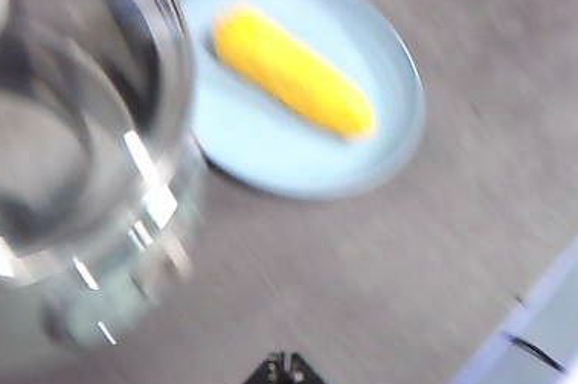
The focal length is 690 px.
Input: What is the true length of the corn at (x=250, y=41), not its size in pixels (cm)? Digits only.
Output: 13.8
